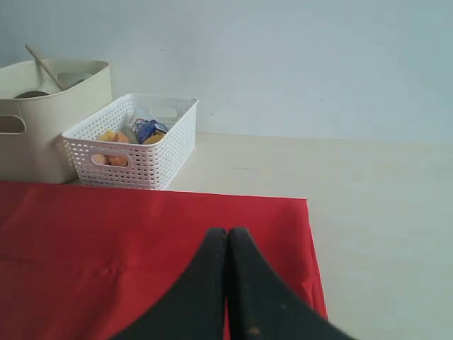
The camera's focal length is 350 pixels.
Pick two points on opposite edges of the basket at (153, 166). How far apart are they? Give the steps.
Real size ≈ 22.5 cm
Edge pixels: (63, 137), (194, 144)
Apparent size = √((194 − 63)² + (144 − 137)²) = 131 px
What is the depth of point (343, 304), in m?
0.345
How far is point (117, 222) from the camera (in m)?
0.438
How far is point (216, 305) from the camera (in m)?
0.072
